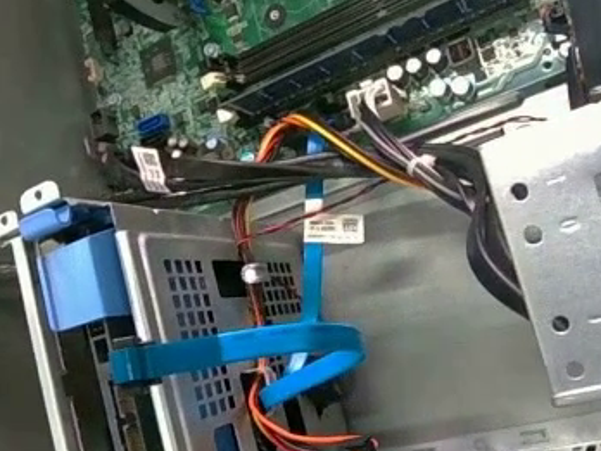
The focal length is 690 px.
point (x=85, y=370) depth (from camera)	0.22 meters
point (x=215, y=216) ↔ point (x=247, y=127) distance	0.08 meters
point (x=97, y=7) distance from point (x=420, y=334)	0.26 meters
point (x=518, y=132) compared to point (x=247, y=127), nearer	point (x=518, y=132)
Euclidean point (x=85, y=370)–point (x=64, y=420)	0.02 meters
estimated depth of point (x=215, y=216)	0.29 meters
